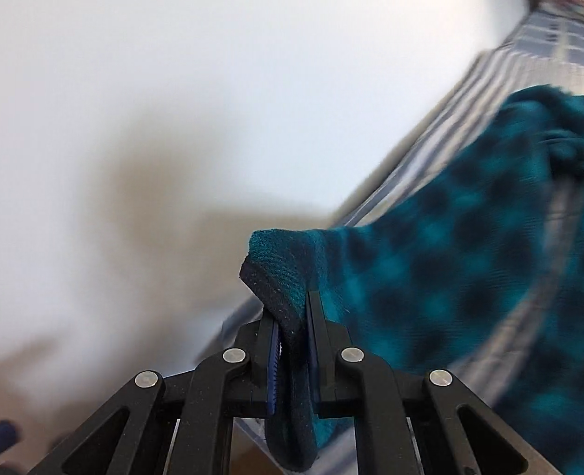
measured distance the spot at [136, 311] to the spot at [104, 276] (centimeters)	4.7
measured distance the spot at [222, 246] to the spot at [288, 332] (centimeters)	17.0
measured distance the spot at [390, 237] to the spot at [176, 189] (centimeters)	17.6
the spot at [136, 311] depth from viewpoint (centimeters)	22.8
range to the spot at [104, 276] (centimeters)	19.9
